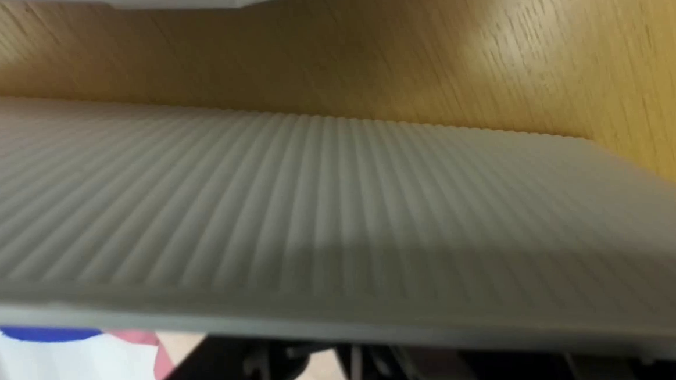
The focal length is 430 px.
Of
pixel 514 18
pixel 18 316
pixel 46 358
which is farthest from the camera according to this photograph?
pixel 46 358

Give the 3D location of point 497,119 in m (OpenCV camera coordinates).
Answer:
(0.084, -0.037, 0.223)

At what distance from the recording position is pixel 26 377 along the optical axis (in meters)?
0.302

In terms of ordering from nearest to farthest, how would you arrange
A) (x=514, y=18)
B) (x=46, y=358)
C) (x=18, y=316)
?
(x=18, y=316) < (x=514, y=18) < (x=46, y=358)

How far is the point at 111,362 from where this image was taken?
11.61 inches

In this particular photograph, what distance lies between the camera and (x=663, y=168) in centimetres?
23.3

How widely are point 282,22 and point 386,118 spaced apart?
0.227ft

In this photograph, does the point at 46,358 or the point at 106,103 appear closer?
the point at 106,103

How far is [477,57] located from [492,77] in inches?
0.51

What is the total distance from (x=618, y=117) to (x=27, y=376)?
0.409m

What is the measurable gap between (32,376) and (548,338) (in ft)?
1.155

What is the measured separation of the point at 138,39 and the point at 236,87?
0.166ft

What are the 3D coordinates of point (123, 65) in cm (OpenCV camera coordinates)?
(-10.6, -6.2, 21.4)

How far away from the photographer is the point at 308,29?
205 millimetres

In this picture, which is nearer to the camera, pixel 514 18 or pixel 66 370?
pixel 514 18

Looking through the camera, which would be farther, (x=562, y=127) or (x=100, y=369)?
(x=100, y=369)

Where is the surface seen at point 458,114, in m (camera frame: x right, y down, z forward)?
(0.063, -0.039, 0.222)

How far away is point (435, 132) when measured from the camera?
207mm

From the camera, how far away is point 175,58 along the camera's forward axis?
0.696ft

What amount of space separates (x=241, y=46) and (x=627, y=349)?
0.193 m

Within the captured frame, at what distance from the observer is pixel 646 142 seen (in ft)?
0.743

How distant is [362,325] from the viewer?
7.7cm

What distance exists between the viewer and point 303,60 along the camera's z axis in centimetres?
21.2
